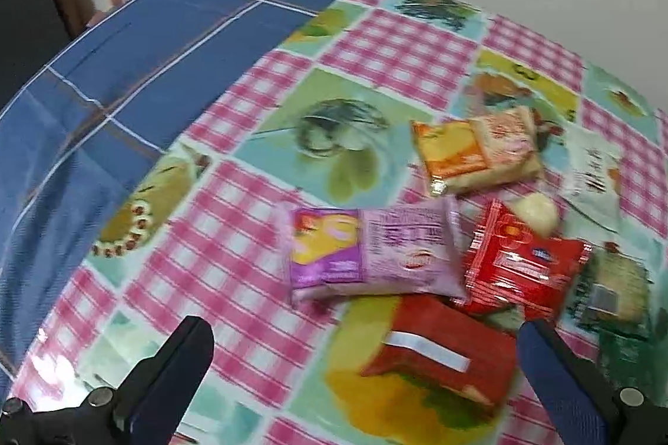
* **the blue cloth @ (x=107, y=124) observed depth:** 25.6 centimetres
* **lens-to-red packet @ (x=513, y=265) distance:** 18.7 centimetres
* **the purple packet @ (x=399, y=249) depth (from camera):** 19.0 centimetres
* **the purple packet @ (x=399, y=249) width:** 4.6 centimetres
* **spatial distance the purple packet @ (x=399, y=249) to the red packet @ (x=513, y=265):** 6.5 centimetres
